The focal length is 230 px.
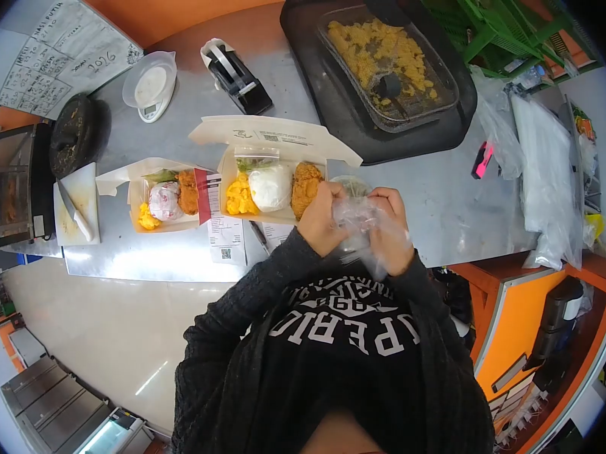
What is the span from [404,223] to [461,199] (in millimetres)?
242

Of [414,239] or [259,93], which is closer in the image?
[259,93]

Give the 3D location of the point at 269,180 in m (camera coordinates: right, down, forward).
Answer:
(-0.058, -0.082, 0.401)

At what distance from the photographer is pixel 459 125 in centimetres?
39.5

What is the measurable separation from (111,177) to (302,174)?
0.42m

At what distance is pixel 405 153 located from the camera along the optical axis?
1.372ft

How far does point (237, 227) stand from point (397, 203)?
308 mm

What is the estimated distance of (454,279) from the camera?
1.00 metres

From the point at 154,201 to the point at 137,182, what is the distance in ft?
0.22

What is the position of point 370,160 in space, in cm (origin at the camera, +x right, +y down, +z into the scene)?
(13.2, -13.0, 43.0)

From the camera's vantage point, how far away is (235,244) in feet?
1.51

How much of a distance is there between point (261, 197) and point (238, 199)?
0.160 feet

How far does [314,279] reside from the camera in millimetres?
400

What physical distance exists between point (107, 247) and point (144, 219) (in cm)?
25.3

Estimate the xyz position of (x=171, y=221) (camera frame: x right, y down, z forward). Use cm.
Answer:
(-28.8, -1.5, 45.3)

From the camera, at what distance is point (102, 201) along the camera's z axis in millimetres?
469

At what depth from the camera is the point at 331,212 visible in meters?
0.28

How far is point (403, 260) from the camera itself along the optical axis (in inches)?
11.44

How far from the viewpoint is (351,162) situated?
33.9 cm

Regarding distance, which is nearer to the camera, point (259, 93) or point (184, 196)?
point (259, 93)
